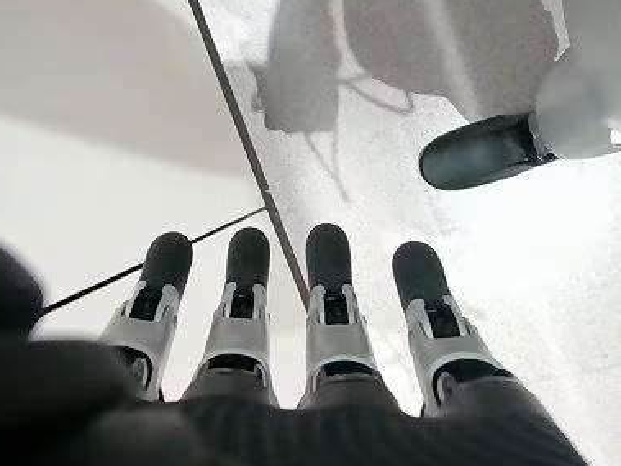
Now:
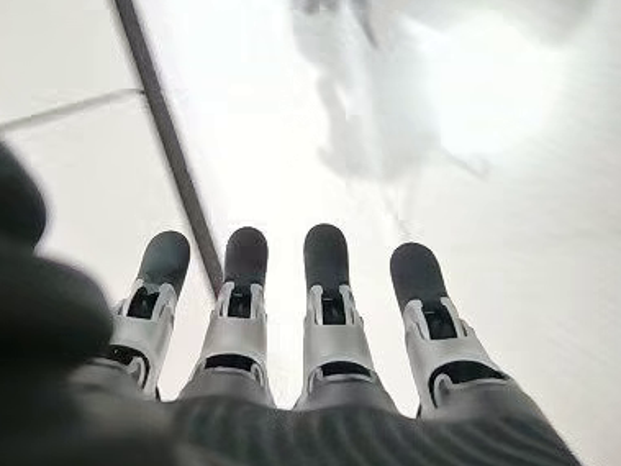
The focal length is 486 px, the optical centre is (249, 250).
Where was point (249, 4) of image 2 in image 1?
[391, 179]
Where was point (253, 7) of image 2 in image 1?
[395, 182]
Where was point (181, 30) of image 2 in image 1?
[318, 206]
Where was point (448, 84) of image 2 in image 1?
[616, 246]
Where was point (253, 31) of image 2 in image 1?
[395, 204]
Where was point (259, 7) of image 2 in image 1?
[402, 182]
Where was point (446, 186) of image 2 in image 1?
out of view
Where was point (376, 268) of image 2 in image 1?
hidden
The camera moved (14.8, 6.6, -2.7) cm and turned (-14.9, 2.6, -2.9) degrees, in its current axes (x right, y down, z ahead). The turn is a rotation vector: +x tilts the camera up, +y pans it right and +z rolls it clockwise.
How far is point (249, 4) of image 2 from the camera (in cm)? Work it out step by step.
Same point in image 1: (391, 179)
Lens distortion: small
Without the rotation = (391, 179) rotated by (14.9, -2.6, 2.9) degrees = (384, 51)
Parallax in x = 384 - 249 = 135 px
Pixels from centre = 384 - 249 = 135 px
Depth = (focal length * move right - pixels from centre * move ahead) / parallax = (486 * 14.8 - 135 * (-2.7)) / 135 = (7192.8 - (-364.5)) / 135 = 7557.3 / 135 = 56.0 cm
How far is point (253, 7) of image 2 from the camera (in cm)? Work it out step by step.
Same point in image 1: (395, 182)
Lens distortion: small
Without the rotation = (395, 182) rotated by (14.9, -2.6, 2.9) degrees = (387, 55)
Parallax in x = 387 - 253 = 134 px
Pixels from centre = 387 - 249 = 138 px
Depth = (focal length * move right - pixels from centre * move ahead) / parallax = (486 * 14.8 - 138 * (-2.7)) / 134 = (7192.8 - (-372.6)) / 134 = 7565.4 / 134 = 56.5 cm
